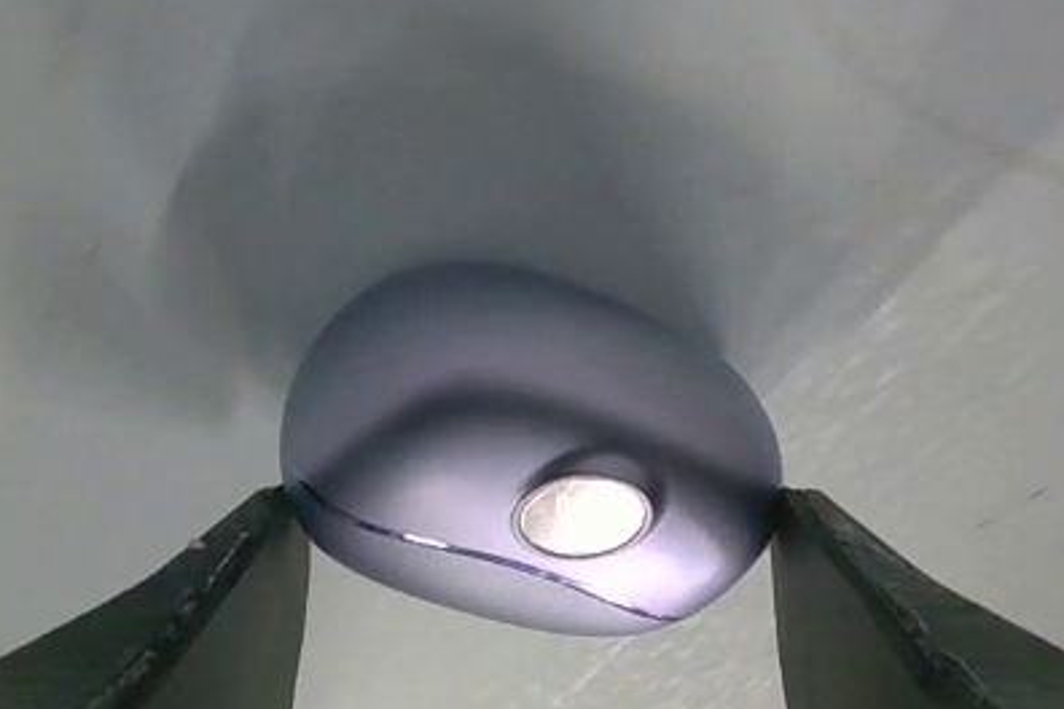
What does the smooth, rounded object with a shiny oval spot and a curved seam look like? A computer mouse or an earbud charging case
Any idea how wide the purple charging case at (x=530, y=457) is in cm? 4.4
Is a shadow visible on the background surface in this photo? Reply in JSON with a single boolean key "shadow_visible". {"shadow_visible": true}
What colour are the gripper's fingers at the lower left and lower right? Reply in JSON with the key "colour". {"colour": "dark grey"}
